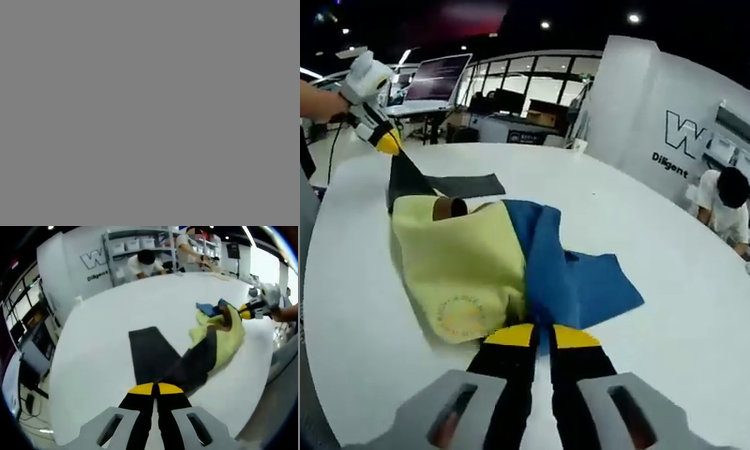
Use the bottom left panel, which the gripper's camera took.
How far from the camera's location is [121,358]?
0.815 feet

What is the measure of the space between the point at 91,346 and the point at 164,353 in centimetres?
23.5

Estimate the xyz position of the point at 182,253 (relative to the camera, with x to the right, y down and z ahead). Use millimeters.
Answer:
(506, -1305, 1104)

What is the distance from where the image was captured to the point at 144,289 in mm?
648

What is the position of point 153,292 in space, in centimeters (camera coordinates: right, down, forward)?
(2.5, -28.0, 58.1)

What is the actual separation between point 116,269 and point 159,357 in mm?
2142

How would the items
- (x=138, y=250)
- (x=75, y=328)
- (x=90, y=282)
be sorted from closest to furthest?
(x=75, y=328)
(x=138, y=250)
(x=90, y=282)

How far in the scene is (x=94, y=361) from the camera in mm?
252

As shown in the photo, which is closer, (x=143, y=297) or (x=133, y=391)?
(x=133, y=391)

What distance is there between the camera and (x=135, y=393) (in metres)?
0.084

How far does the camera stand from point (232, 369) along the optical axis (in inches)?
6.67

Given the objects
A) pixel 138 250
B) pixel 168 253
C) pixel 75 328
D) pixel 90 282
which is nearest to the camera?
pixel 75 328

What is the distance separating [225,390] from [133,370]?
0.203m

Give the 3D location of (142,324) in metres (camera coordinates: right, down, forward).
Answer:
(-0.024, -0.046, 0.341)

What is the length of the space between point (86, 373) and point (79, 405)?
0.092 m

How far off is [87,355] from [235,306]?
67.7 cm

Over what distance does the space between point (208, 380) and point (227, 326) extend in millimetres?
146

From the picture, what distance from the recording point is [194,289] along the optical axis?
56.4 cm

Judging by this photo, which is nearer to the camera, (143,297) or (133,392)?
(133,392)

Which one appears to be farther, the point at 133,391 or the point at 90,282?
the point at 90,282

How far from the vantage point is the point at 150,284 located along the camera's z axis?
0.744 meters

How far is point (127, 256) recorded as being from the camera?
1961 millimetres

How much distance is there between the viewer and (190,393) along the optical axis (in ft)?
0.522
